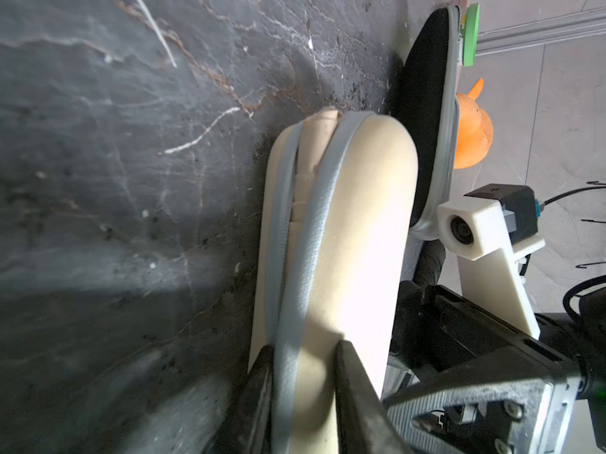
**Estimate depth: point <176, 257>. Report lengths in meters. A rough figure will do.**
Around 0.08 meters

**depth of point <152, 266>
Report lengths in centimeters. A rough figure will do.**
Around 7 centimeters

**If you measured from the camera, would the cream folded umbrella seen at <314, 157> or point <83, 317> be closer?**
Point <83, 317>

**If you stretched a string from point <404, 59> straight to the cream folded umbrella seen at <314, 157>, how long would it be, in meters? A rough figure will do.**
Around 0.23 meters

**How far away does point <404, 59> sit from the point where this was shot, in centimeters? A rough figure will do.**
Around 25 centimeters

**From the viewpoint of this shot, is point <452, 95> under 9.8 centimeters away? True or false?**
False

